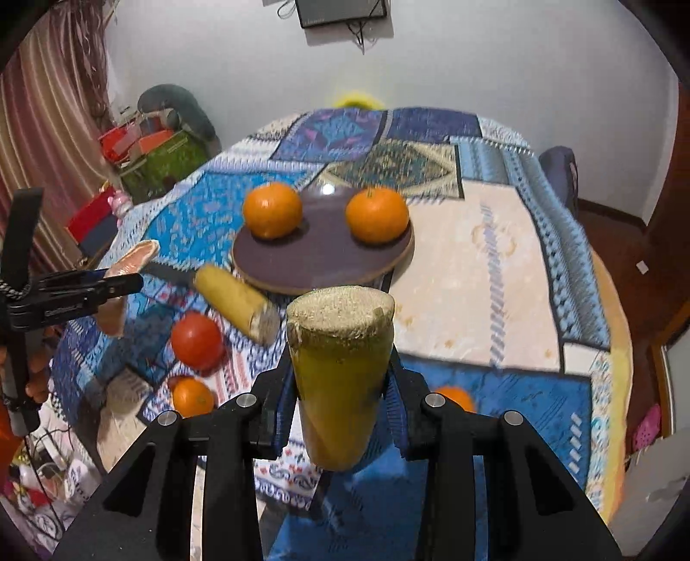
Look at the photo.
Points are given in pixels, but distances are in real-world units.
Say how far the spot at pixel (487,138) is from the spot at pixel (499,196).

Roughly 19.1cm in a straight line.

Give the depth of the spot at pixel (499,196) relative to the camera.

It's 30.6cm away.

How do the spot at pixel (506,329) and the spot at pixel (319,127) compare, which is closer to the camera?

It's the spot at pixel (506,329).

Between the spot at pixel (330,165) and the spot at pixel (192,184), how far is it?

It comes to 29.5cm.

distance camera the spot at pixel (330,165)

44.7cm from the camera.

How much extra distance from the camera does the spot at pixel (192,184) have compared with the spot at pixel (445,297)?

25.5cm farther.

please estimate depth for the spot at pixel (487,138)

Roughly 39.3cm.

